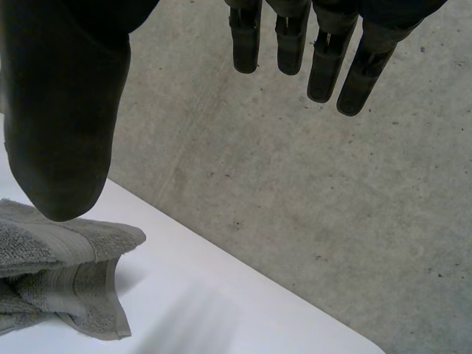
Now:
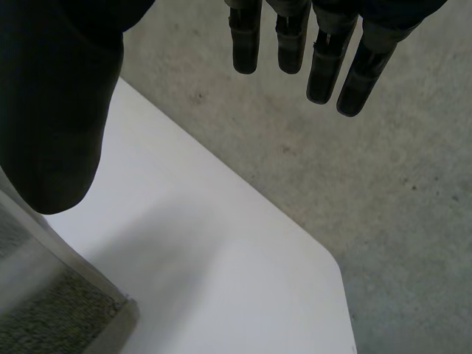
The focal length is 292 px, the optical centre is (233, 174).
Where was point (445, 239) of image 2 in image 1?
out of view
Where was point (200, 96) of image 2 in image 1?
[237, 223]
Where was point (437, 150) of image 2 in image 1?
[449, 240]
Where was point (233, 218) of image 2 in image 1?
[288, 333]
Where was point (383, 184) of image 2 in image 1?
[410, 275]
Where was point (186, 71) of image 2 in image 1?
[223, 205]
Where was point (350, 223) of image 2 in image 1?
[391, 316]
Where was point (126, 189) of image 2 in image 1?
[202, 327]
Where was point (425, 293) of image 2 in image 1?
out of view
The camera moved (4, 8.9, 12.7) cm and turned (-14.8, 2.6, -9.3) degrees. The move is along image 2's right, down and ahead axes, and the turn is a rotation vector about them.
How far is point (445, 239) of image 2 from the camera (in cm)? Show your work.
Match in image 1: out of view, so can't triangulate
Depth by eye ≈ 56.0 cm
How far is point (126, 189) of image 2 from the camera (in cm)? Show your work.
Match in image 1: (202, 327)
Lens distortion: small
With the camera's turn undone = (202, 327) rotated by (14.8, -2.6, 9.3) degrees = (175, 234)
Shift in x = 175 − 126 = 49 px
Pixels from centre = 175 − 233 = -58 px
Depth = (focal length × move right − pixels from centre × move ahead) / shift = (292 × 4 − (-58) × 12.7) / 49 = (1168 − (-736.6)) / 49 = 1904.6 / 49 = 38.9 cm
